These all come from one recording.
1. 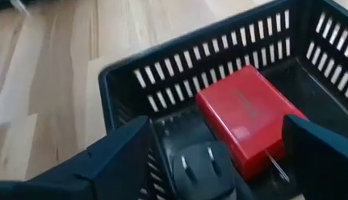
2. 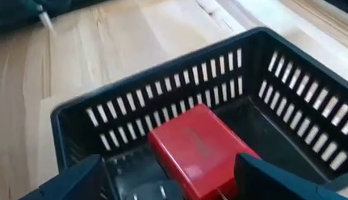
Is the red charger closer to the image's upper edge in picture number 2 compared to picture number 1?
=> no
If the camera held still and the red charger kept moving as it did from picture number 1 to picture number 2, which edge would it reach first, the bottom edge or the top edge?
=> the bottom edge
